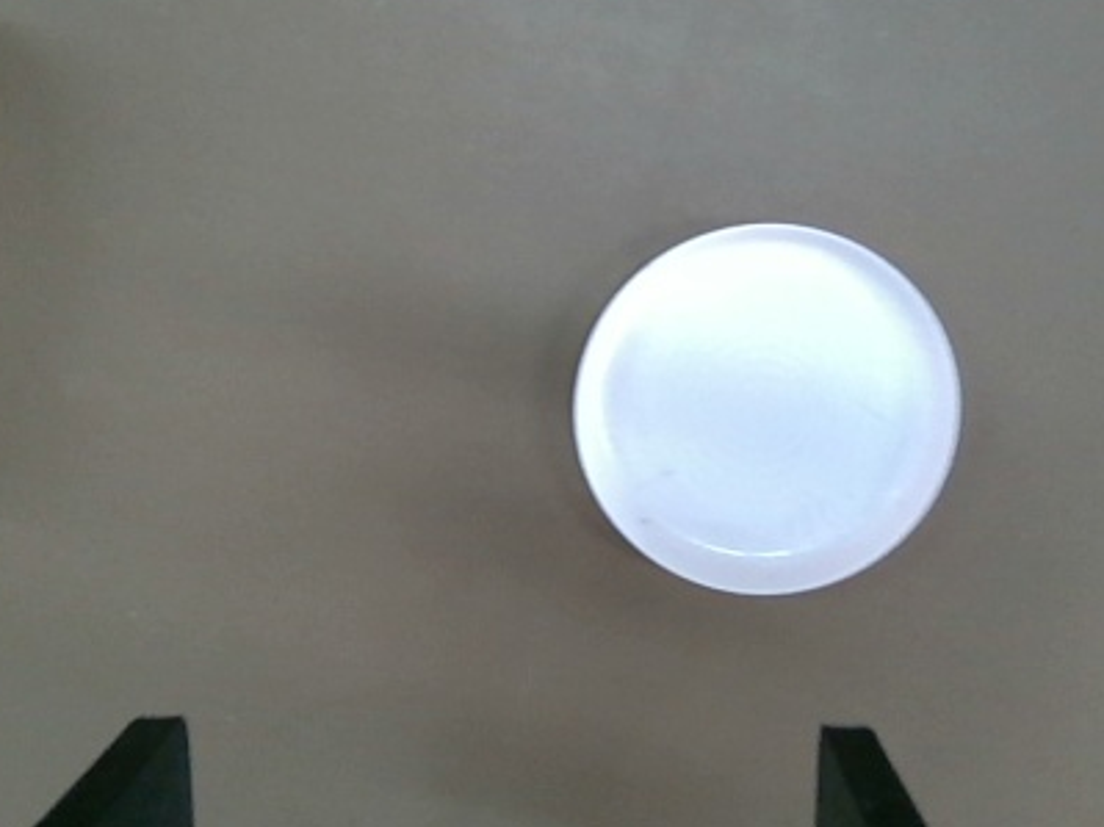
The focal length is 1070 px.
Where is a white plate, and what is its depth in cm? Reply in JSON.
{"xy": [765, 399], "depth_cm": 53.3}
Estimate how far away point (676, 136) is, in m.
0.519
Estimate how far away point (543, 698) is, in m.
0.574
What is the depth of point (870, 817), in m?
0.122
